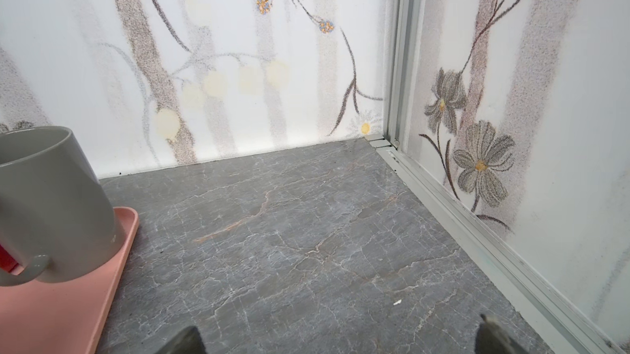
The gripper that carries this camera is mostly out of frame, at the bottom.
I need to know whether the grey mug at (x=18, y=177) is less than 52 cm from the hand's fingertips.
Yes.
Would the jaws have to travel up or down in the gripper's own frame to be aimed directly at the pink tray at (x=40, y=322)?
Go down.
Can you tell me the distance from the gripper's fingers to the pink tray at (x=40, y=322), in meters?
It's 0.279 m.
